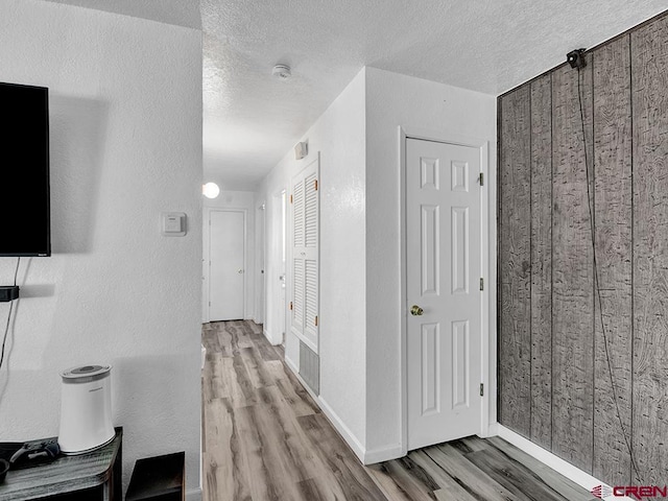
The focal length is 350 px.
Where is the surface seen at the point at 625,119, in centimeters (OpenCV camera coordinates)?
(149, -67, 177)

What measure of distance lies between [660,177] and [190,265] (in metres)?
2.33

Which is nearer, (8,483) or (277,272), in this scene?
(8,483)

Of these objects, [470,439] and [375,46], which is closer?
[375,46]

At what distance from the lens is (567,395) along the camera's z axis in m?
2.06

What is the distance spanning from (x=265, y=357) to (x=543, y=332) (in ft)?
10.5

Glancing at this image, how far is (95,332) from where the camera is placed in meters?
1.64

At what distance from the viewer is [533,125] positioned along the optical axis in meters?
2.26

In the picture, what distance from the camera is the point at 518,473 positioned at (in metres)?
2.08

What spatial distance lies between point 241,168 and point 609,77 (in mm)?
4133

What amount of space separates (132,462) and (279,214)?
359 cm

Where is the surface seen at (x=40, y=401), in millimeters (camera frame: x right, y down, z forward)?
(-1322, 679, 1556)

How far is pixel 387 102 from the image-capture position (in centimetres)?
223

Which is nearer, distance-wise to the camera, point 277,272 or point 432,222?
point 432,222

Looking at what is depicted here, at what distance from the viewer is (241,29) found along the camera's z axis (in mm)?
1798

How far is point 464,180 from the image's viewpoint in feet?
8.05

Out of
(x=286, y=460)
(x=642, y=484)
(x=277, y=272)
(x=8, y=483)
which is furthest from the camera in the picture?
(x=277, y=272)

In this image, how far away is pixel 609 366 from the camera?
1.84 meters

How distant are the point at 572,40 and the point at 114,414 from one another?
3.04 meters

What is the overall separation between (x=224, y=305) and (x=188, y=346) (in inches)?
194

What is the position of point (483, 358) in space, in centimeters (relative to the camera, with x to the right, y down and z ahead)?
(109, 78, 251)

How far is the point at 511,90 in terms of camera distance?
2.43 meters

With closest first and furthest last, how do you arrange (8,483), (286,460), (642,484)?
1. (8,483)
2. (642,484)
3. (286,460)
